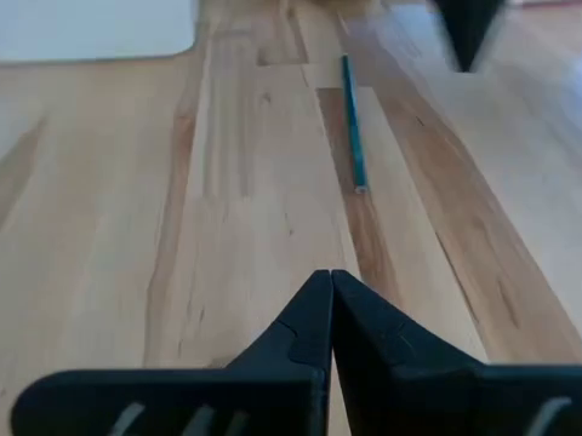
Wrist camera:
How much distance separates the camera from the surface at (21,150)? 9.9 in
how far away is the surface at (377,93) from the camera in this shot 11.7 in
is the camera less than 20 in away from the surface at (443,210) yes
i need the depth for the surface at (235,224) 8.2 in
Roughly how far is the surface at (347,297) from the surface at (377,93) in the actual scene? 9.7 in
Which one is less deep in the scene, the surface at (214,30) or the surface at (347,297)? the surface at (347,297)
